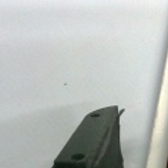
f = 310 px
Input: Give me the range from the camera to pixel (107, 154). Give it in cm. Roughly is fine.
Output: 8 centimeters
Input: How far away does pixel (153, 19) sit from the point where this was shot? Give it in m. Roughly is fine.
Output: 0.15 meters
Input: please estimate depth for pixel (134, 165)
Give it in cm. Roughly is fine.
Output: 12 centimeters
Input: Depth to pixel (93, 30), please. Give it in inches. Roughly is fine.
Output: 6 inches
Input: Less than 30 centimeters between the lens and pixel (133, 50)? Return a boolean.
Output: true
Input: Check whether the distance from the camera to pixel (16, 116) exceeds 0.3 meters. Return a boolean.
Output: false
